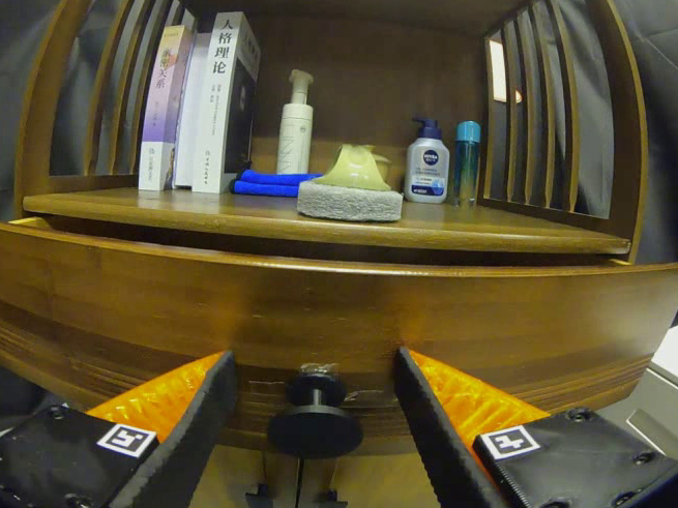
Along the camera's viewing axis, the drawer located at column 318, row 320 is 5.6 in out.
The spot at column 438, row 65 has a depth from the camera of 19.5 in.
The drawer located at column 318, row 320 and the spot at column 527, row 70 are 18.9 in apart.
